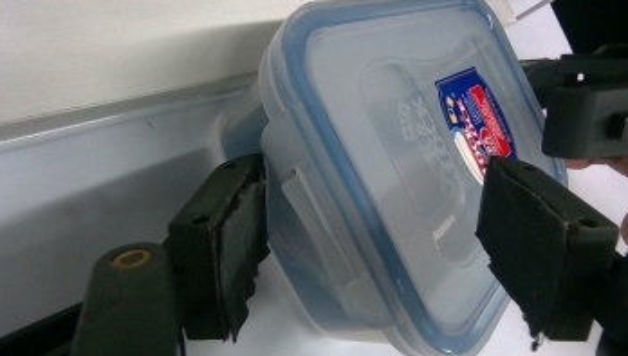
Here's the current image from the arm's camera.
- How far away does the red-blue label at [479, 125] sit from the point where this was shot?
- 0.119 metres
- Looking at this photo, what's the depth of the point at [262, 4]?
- 0.131 metres
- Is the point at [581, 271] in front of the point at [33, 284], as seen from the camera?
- yes
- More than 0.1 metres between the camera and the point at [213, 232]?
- no
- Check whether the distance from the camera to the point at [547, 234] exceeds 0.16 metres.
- no
